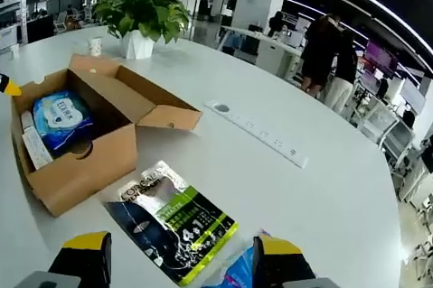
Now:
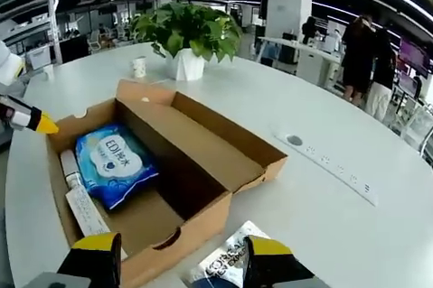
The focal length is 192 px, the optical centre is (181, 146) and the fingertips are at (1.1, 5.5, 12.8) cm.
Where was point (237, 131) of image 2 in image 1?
[157, 91]
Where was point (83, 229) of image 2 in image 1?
[32, 155]
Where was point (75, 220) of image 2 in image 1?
[27, 154]
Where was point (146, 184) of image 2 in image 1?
[82, 131]
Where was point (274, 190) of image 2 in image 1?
[193, 143]
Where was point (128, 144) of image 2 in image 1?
[74, 105]
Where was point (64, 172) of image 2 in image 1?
[22, 126]
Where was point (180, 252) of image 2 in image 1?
[98, 173]
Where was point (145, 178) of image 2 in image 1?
[82, 126]
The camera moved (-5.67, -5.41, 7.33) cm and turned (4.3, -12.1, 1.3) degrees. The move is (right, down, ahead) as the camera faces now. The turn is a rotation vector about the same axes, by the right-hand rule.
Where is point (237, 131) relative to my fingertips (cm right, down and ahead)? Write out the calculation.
In image 1: (157, 91)
Lens distortion: too large to triangulate
Depth ≈ 34.0 cm
Right of the camera ≈ 10.2 cm
Down from the camera ≈ -2.8 cm
Offset = (right, down, depth) − fingertips = (10.2, -2.8, 34.0) − (1.1, 5.5, 12.8) = (9.1, -8.3, 21.2) cm
Is that point where the fingertips would close? no
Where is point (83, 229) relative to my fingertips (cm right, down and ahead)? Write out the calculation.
In image 1: (32, 155)
Lens distortion: too large to triangulate
Depth ≈ 16.8 cm
Right of the camera ≈ -10.2 cm
Down from the camera ≈ 8.7 cm
Offset = (right, down, depth) − fingertips = (-10.2, 8.7, 16.8) − (1.1, 5.5, 12.8) = (-11.3, 3.2, 4.0) cm
Is that point where the fingertips would close? no
